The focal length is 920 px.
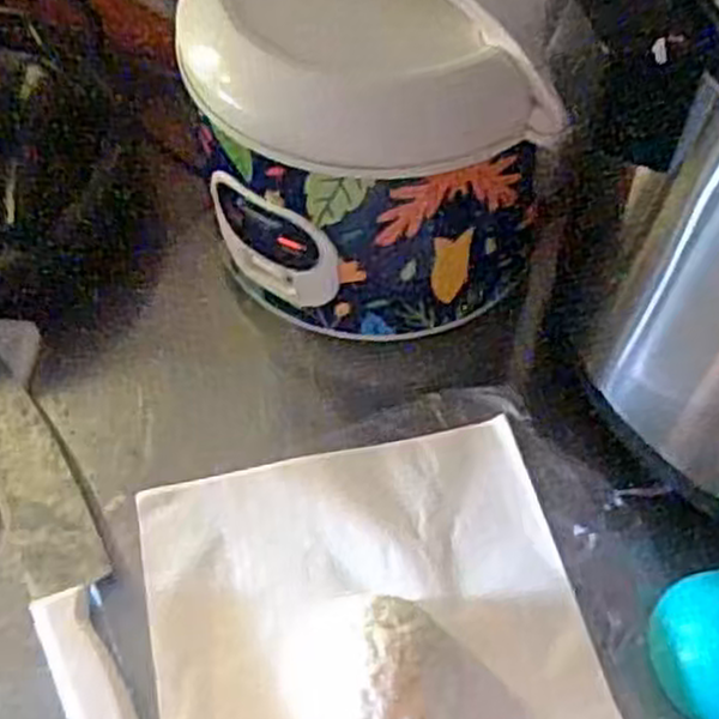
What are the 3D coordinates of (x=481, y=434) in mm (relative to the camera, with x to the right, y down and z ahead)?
(81, 50, 614)

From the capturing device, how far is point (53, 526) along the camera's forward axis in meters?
0.589

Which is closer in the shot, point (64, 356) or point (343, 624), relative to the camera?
point (343, 624)

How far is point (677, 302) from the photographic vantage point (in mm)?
531

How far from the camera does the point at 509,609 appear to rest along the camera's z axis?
1.828ft

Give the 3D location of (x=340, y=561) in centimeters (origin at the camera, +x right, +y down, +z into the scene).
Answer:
(-1.1, 12.5, 57.6)

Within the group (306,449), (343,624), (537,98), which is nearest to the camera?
(537,98)

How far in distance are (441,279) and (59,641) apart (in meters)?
0.316

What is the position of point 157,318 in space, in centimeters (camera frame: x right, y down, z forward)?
(-15.3, -3.1, 69.7)

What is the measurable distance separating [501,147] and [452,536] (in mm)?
241

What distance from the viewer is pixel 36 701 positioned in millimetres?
533

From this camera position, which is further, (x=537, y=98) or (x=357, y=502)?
(x=357, y=502)

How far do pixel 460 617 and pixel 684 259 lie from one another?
0.809 feet

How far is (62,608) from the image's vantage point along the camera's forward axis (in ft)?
1.793

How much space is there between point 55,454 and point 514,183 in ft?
1.145

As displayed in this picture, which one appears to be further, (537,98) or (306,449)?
(306,449)

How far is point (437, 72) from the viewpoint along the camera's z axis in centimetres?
51.3

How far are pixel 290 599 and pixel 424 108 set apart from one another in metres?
0.302

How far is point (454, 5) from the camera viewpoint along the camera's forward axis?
51.1 centimetres

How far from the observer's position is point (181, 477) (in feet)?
2.011

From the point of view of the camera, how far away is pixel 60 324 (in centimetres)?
68.0

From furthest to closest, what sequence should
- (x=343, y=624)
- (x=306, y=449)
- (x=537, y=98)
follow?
(x=306, y=449) > (x=343, y=624) > (x=537, y=98)

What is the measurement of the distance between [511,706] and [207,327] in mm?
338
